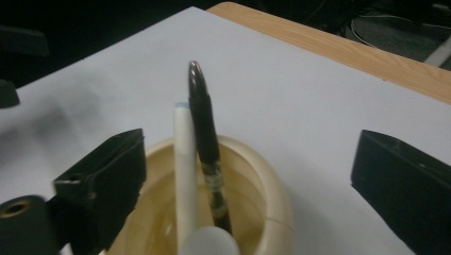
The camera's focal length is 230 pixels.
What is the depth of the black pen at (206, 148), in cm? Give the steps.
Physical size ~ 1.1 cm
Opposite edges: (197, 150), (218, 146)
Size in pixels = sqrt((218 - 197)**2 + (150 - 146)**2) = 21 px
Depth = focal length * physical size / size in pixels = 230 * 1.1 / 21 = 12.0 cm
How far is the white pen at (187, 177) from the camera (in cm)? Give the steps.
Physical size ~ 1.2 cm
Opposite edges: (176, 178), (197, 177)
Size in pixels = sqrt((197 - 176)**2 + (178 - 177)**2) = 21 px
Depth = focal length * physical size / size in pixels = 230 * 1.2 / 21 = 13.1 cm
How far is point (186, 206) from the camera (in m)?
0.13
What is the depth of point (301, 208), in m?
0.20
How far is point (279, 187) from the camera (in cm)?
11.6
